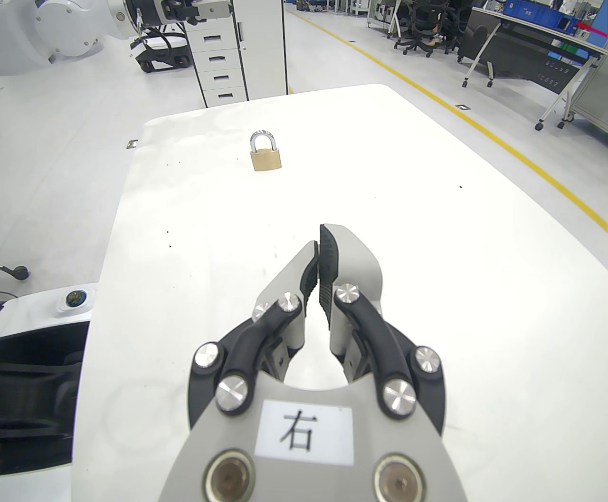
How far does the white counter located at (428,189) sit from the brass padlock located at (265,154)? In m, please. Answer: 0.250 m
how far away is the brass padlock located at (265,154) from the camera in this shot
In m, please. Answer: 0.353 m
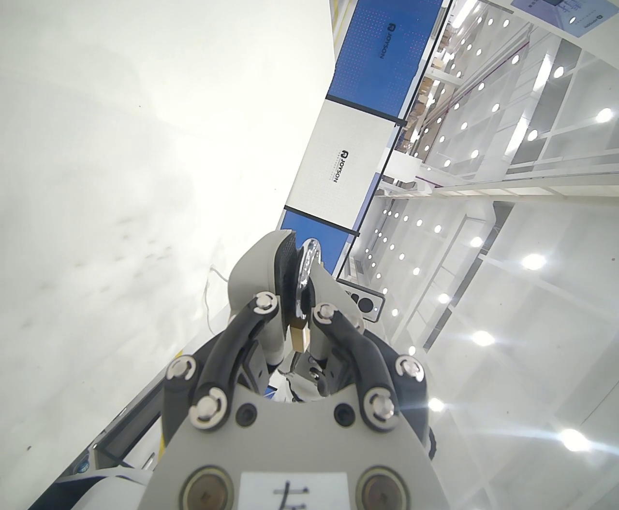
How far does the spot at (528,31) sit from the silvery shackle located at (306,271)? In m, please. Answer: 7.461 m
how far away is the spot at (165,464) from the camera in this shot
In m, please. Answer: 0.051 m
